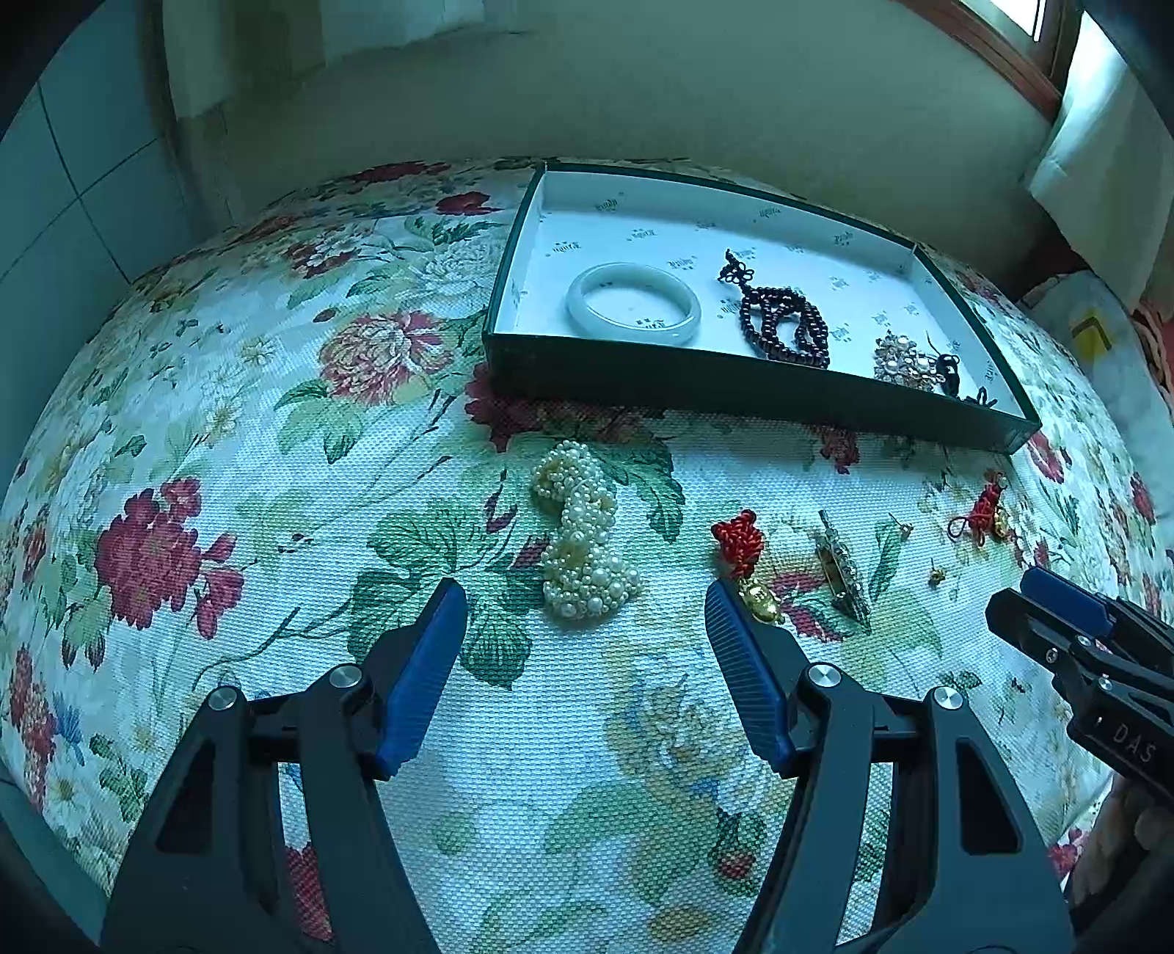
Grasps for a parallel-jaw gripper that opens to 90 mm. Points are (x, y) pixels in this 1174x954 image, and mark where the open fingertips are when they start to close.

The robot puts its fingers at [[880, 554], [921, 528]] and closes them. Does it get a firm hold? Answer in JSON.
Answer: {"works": false, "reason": "misses"}

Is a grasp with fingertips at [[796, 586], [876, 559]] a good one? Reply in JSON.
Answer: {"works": true}

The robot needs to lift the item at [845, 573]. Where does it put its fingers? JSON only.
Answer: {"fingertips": [[803, 584], [861, 553]]}

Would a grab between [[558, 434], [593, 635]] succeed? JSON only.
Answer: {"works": true}

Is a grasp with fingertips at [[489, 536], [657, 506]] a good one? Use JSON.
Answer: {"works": true}

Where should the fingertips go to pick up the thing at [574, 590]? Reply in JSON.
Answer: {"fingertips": [[509, 549], [636, 505]]}

